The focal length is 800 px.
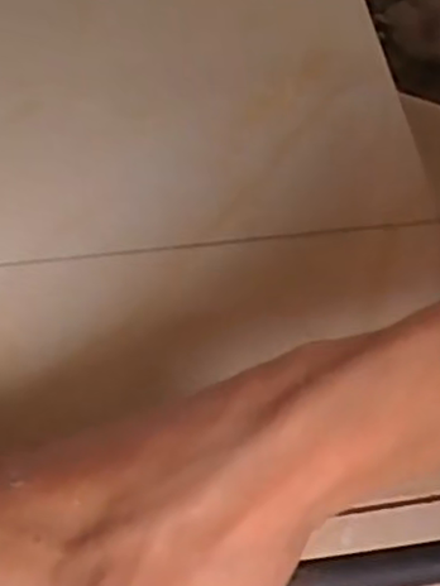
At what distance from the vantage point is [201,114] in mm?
372

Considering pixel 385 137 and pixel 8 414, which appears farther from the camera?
pixel 385 137

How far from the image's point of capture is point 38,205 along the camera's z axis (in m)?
0.343

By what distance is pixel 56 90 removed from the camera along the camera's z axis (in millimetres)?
377

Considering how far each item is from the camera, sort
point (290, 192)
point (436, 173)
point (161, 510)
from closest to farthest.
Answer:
point (161, 510)
point (290, 192)
point (436, 173)

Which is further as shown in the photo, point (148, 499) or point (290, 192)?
point (290, 192)

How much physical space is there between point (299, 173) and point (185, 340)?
99 mm

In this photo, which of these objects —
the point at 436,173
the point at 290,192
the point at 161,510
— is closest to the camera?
the point at 161,510

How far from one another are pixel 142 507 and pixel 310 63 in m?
0.278

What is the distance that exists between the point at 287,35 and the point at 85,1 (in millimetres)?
102

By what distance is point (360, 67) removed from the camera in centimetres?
39.5

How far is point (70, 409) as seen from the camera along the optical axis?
0.300 m

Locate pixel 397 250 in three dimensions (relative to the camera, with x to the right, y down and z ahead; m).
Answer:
(0.076, -0.018, 0.346)

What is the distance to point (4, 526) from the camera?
0.183 meters

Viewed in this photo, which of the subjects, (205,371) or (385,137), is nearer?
(205,371)

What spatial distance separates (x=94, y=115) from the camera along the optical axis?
0.370 m

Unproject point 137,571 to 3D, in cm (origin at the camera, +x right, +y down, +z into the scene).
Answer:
(-1.7, 5.8, 16.8)

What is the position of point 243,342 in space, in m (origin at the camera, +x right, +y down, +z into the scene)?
(0.009, 0.020, 0.320)

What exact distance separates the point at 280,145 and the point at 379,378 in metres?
0.206

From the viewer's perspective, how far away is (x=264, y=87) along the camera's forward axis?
383mm

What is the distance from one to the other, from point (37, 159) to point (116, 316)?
88 millimetres

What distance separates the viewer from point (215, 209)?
13.64 inches

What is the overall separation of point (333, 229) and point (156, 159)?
84mm
